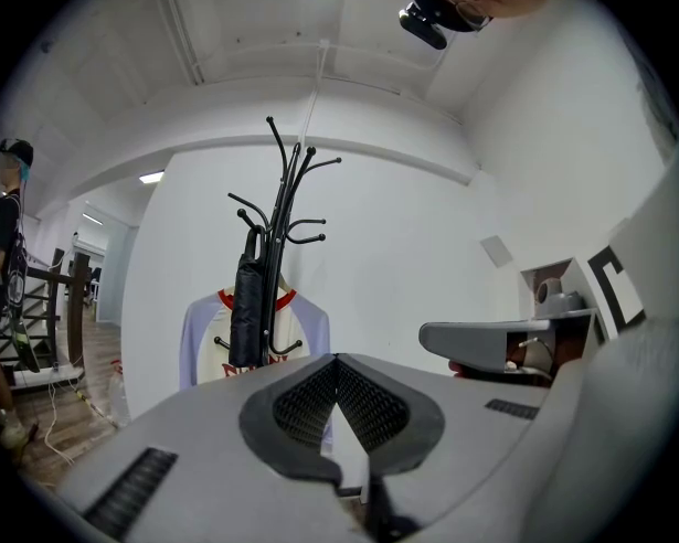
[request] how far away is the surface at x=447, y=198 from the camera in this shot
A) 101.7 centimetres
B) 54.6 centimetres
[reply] A
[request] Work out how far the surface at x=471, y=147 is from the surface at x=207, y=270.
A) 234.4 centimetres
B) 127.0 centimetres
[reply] A
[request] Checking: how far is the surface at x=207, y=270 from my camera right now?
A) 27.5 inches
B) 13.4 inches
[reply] A
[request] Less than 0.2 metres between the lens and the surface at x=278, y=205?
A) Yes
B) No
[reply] B
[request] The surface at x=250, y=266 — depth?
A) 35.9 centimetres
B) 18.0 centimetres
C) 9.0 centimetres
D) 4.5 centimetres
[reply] A
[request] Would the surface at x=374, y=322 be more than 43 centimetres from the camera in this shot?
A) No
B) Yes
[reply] B
